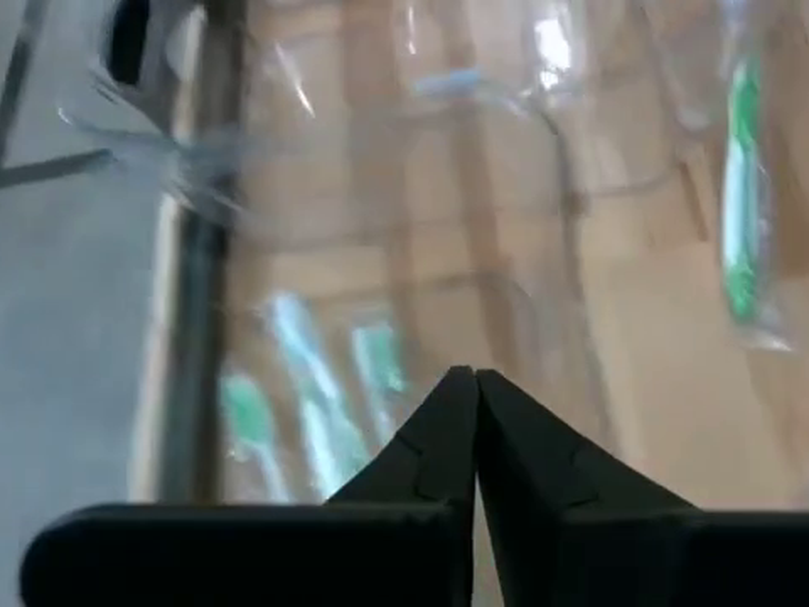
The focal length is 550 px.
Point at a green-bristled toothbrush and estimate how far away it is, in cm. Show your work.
Location: (245, 403)
Edges: (233, 444), (276, 434)
Size in the image = sqrt((276 - 233)**2 + (444 - 434)**2) = 44 px
Real size ~ 1.9 cm
Distance from the camera = focal length * real size / size in the image = 550 * 1.9 / 44 = 23.8 cm
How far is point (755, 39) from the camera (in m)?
0.268
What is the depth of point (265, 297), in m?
0.273
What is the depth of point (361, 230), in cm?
27.6
